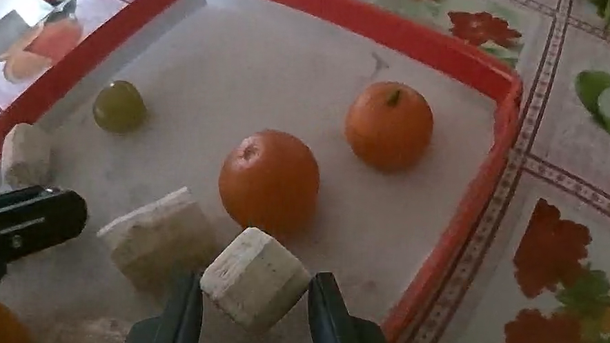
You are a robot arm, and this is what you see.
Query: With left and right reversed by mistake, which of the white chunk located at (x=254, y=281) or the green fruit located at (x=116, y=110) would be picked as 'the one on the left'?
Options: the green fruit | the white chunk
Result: the white chunk
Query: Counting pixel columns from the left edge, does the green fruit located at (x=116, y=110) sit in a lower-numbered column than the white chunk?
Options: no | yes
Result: yes
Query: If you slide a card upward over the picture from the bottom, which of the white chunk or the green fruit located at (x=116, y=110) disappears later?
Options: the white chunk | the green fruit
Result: the green fruit
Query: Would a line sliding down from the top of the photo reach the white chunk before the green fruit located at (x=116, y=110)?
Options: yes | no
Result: no
